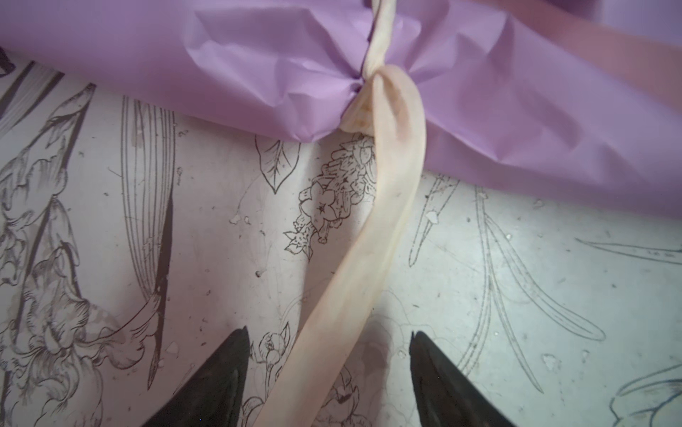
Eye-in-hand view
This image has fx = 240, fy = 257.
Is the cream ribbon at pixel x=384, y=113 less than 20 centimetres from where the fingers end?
Yes
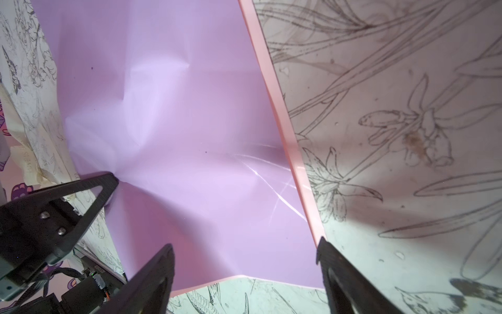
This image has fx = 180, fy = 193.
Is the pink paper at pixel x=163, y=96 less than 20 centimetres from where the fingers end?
Yes
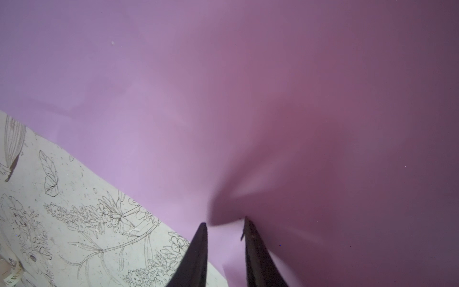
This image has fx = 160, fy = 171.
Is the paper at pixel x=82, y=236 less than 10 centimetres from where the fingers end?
No
